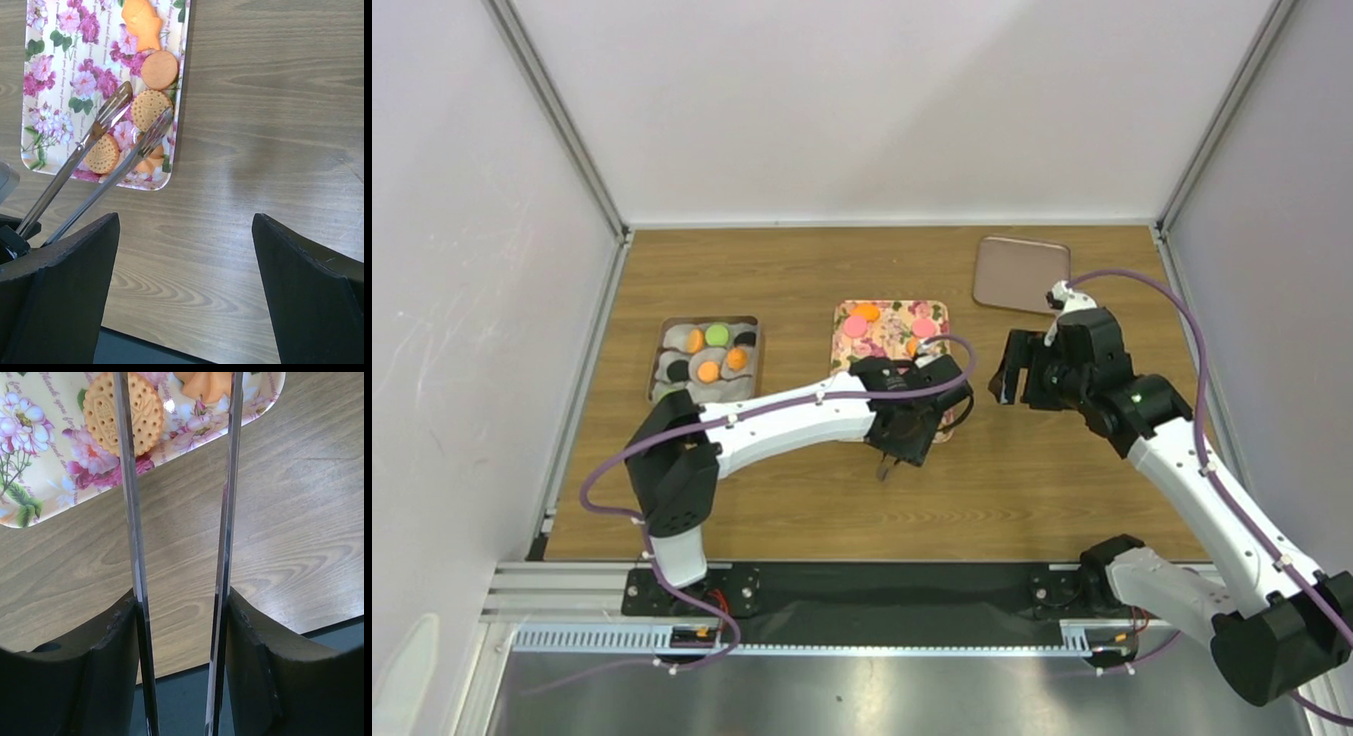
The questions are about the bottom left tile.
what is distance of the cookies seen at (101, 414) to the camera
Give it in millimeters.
175
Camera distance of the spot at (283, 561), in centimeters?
23
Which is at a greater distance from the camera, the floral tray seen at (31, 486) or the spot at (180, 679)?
spot at (180, 679)
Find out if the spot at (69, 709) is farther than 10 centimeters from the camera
no
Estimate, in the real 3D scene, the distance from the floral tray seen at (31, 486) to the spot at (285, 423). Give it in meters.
0.18
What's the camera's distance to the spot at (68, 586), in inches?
10
